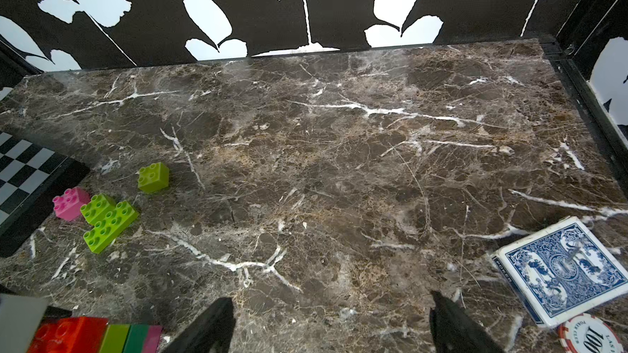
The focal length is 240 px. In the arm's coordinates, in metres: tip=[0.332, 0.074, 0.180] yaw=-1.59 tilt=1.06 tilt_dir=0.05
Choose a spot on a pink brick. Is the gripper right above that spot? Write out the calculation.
Pink brick: pixel (70, 202)
Going straight down, the gripper lands at: (353, 327)
Gap right in the image ≈ -0.391 m
Gap up in the image ≈ 0.138 m
Image right, in the arm's axes = (cos(yaw), sin(yaw)) = (cos(-1.59), sin(-1.59)) = (-0.019, -1.000)
Image up, in the arm's axes = (-sin(yaw), cos(yaw)) = (1.000, -0.019)
Move = gap right × image right + gap up × image up = -0.391 × (-0.019, -1.000) + 0.138 × (1.000, -0.019) = (0.145, 0.388) m
Goal = tip + move = (0.332, 0.074) + (0.145, 0.388) = (0.477, 0.462) m
Length of the move = √(0.145² + 0.388²) = 0.414 m
Lined up (within 0.02 m)? 0.414 ≥ 0.02, so no
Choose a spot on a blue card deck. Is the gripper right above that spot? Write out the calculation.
Blue card deck: pixel (564, 272)
Going straight down, the gripper lands at: (353, 327)
Gap right in the image ≈ 0.199 m
Gap up in the image ≈ 0.041 m
Image right, in the arm's axes = (cos(yaw), sin(yaw)) = (cos(-1.59), sin(-1.59)) = (-0.019, -1.000)
Image up, in the arm's axes = (-sin(yaw), cos(yaw)) = (1.000, -0.019)
Move = gap right × image right + gap up × image up = 0.199 × (-0.019, -1.000) + 0.041 × (1.000, -0.019) = (0.037, -0.200) m
Goal = tip + move = (0.332, 0.074) + (0.037, -0.200) = (0.369, -0.126) m
Length of the move = √(0.037² + (-0.200)²) = 0.203 m
Lined up (within 0.02 m)? 0.203 ≥ 0.02, so no
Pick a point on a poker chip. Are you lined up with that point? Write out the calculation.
Poker chip: pixel (591, 343)
Going straight down, the gripper lands at: (353, 327)
Gap right in the image ≈ 0.205 m
Gap up in the image ≈ -0.011 m
Image right, in the arm's axes = (cos(yaw), sin(yaw)) = (cos(-1.59), sin(-1.59)) = (-0.019, -1.000)
Image up, in the arm's axes = (-sin(yaw), cos(yaw)) = (1.000, -0.019)
Move = gap right × image right + gap up × image up = 0.205 × (-0.019, -1.000) + (-0.011) × (1.000, -0.019) = (-0.015, -0.205) m
Goal = tip + move = (0.332, 0.074) + (-0.015, -0.205) = (0.317, -0.131) m
Length of the move = √((-0.015)² + (-0.205)²) = 0.206 m
Lined up (within 0.02 m)? 0.206 ≥ 0.02, so no
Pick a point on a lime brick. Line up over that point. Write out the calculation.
Lime brick: pixel (154, 176)
Going straight down, the gripper lands at: (353, 327)
Gap right in the image ≈ -0.274 m
Gap up in the image ≈ 0.170 m
Image right, in the arm's axes = (cos(yaw), sin(yaw)) = (cos(-1.59), sin(-1.59)) = (-0.019, -1.000)
Image up, in the arm's axes = (-sin(yaw), cos(yaw)) = (1.000, -0.019)
Move = gap right × image right + gap up × image up = -0.274 × (-0.019, -1.000) + 0.170 × (1.000, -0.019) = (0.175, 0.271) m
Goal = tip + move = (0.332, 0.074) + (0.175, 0.271) = (0.507, 0.345) m
Length of the move = √(0.175² + 0.271²) = 0.323 m
Lined up before moving (within 0.02 m)? 0.323 ≥ 0.02, so no
